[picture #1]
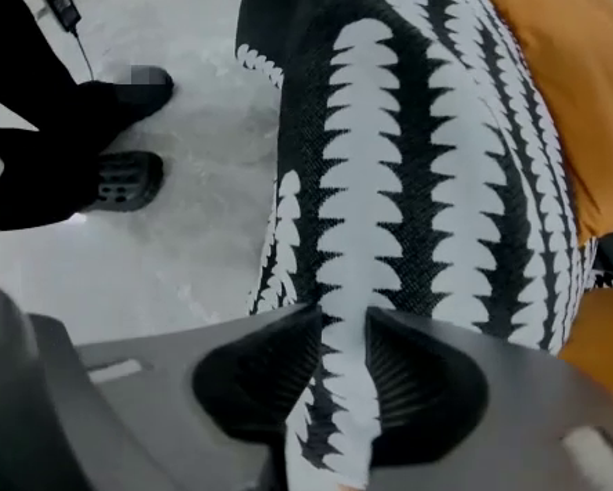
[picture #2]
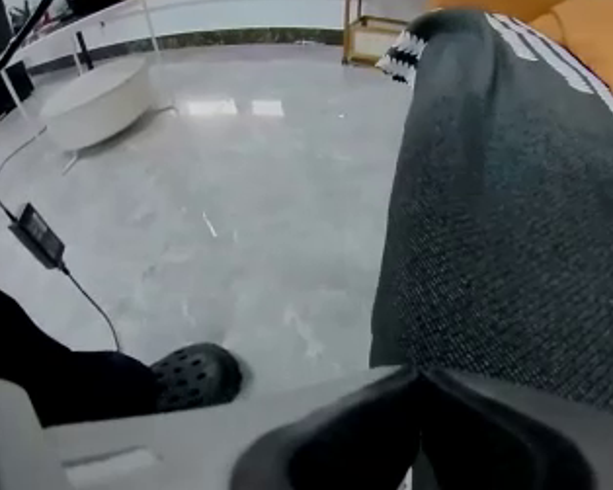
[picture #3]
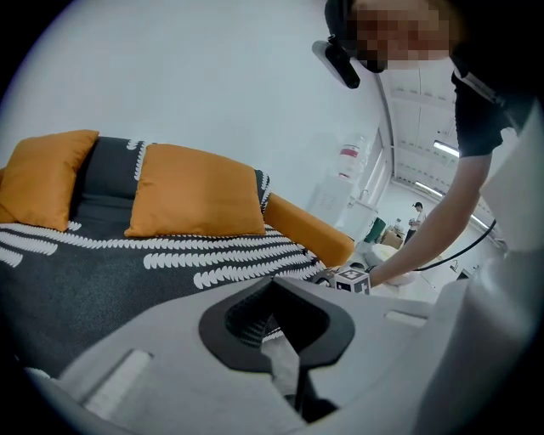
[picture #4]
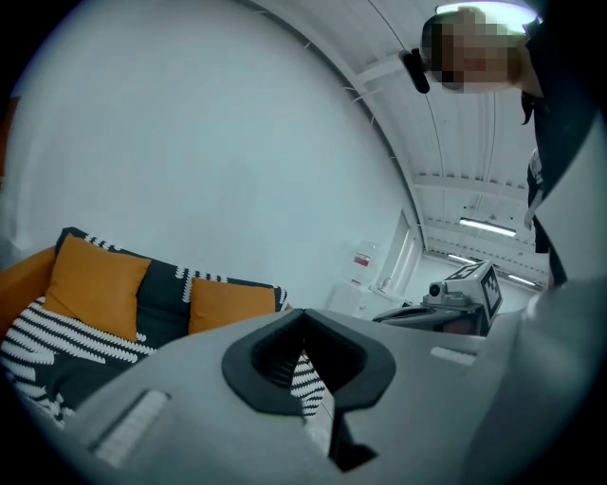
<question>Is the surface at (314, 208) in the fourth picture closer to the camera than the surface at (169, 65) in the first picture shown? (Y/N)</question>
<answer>N</answer>
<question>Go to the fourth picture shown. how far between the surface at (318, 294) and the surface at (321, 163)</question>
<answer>129 cm</answer>
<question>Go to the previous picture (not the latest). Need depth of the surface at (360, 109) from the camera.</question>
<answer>125 cm</answer>
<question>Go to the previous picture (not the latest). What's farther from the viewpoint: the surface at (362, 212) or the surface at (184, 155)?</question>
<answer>the surface at (362, 212)</answer>
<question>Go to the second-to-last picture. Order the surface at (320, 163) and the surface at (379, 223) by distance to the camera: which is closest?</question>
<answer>the surface at (320, 163)</answer>
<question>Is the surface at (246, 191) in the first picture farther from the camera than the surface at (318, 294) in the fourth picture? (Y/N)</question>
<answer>N</answer>
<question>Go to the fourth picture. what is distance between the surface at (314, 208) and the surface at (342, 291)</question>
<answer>92 cm</answer>
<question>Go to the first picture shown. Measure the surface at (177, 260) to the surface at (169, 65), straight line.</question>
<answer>51 cm</answer>
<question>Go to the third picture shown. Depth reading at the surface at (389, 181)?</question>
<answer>428 cm</answer>
